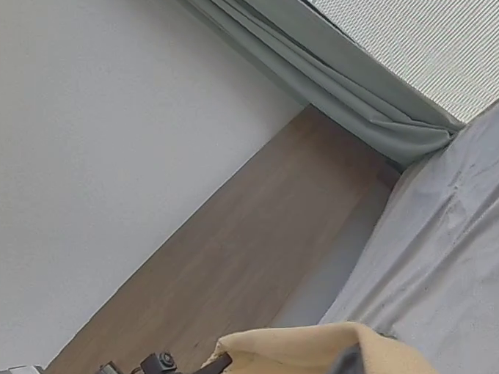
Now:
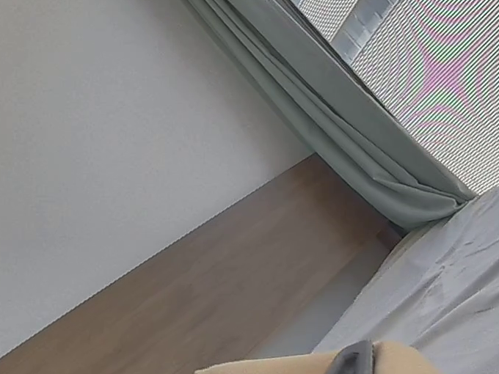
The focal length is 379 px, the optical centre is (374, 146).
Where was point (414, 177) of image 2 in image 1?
[406, 114]
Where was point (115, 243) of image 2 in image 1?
[140, 223]
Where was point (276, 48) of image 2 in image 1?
[257, 10]
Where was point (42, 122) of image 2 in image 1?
[38, 121]
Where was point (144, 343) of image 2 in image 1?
[190, 309]
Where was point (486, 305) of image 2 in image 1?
out of view
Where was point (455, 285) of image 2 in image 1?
[472, 199]
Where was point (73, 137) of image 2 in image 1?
[73, 129]
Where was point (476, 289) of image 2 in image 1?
[494, 197]
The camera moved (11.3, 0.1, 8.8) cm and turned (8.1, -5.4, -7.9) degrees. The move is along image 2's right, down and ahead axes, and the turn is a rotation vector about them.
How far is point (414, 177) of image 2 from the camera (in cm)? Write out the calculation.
Match in image 1: (406, 114)
Lens distortion: small
Corrected for the turn = (406, 114) rotated by (-8.1, 5.4, 7.9) degrees = (443, 175)
Shift in x = 443 − 414 = 29 px
Pixels from centre = 443 − 374 = 69 px
Depth = (focal length × move right − pixels from centre × move ahead) / shift = (379 × 11.3 − 69 × 8.8) / 29 = (4282.7 − 607.2) / 29 = 3675.5 / 29 = 126.7 cm
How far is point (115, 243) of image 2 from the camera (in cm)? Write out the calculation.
Match in image 1: (140, 223)
Lens distortion: too large to triangulate
Estimated depth ≈ 95.0 cm
